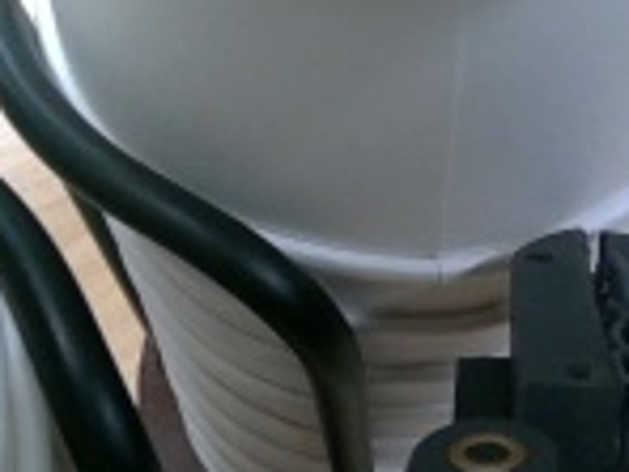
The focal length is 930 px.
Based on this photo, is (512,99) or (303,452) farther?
(303,452)

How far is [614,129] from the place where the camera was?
8.9cm

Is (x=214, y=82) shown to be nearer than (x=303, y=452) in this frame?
Yes

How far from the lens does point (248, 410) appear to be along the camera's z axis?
0.14m

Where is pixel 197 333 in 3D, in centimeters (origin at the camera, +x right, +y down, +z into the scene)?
(-1.5, 1.4, 13.2)

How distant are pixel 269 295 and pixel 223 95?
0.068 feet

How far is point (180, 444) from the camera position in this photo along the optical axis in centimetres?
20.7

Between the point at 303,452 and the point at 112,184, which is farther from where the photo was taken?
the point at 303,452

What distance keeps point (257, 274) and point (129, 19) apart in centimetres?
2.7

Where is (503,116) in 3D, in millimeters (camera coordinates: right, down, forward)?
(18, -11, 88)

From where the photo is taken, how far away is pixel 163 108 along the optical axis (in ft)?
0.32

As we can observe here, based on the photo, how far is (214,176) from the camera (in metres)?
0.10

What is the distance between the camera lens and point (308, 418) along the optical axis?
5.08 inches

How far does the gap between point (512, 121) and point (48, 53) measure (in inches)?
2.17

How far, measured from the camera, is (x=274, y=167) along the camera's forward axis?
9.6 cm

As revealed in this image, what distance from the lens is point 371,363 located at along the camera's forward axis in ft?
0.36

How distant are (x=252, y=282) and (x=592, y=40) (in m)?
0.04

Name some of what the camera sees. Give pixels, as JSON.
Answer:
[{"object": "black wire holder", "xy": [176, 227]}]
